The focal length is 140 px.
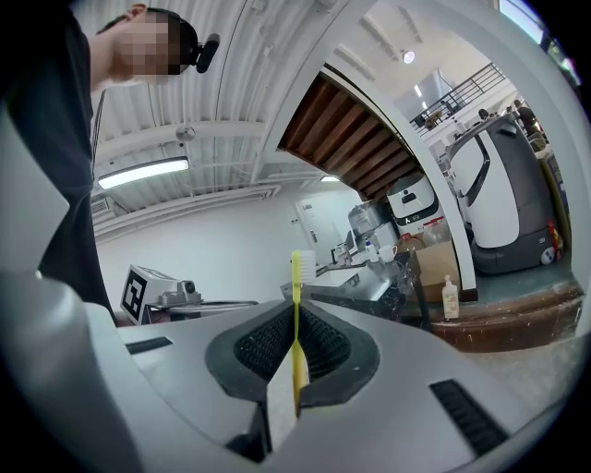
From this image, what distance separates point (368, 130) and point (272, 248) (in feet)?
9.181

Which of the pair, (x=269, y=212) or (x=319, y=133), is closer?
(x=319, y=133)

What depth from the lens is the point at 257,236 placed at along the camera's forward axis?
3.005 metres

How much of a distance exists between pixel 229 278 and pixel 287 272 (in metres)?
1.235

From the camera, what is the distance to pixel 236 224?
9.432 ft

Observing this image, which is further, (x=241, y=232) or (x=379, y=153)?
(x=241, y=232)

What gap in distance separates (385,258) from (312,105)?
1.920 metres

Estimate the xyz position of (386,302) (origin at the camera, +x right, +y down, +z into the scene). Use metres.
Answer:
(0.335, 0.260, 0.433)

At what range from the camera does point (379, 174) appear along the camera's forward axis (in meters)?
2.248

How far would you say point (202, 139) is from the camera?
1471mm

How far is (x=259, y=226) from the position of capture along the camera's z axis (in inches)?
121.47

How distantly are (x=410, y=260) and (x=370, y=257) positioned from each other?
0.894ft

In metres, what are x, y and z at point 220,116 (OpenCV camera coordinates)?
(-0.938, -1.434, 1.304)

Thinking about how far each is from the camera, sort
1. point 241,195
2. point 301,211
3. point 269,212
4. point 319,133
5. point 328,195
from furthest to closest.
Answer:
point 328,195 → point 301,211 → point 269,212 → point 241,195 → point 319,133

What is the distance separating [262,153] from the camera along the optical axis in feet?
6.474

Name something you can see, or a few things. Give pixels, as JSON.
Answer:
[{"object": "yellow toothbrush", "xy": [297, 346]}]

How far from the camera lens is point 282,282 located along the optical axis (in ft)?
9.554

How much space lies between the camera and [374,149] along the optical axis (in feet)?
5.923
